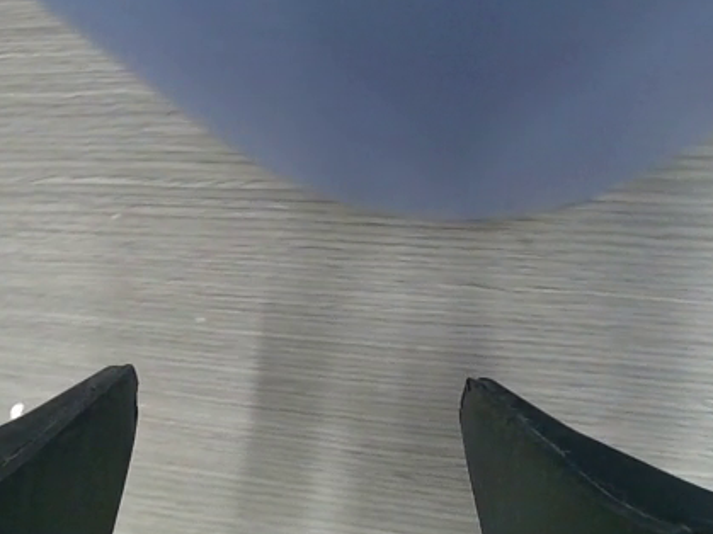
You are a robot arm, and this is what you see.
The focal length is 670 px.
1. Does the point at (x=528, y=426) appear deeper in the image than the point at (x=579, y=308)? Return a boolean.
false
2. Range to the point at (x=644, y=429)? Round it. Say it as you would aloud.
twenty-one centimetres
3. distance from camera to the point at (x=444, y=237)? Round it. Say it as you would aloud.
twenty-three centimetres
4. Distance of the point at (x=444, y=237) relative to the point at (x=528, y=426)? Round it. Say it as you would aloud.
twelve centimetres
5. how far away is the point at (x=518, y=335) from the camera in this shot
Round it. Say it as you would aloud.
twenty-two centimetres
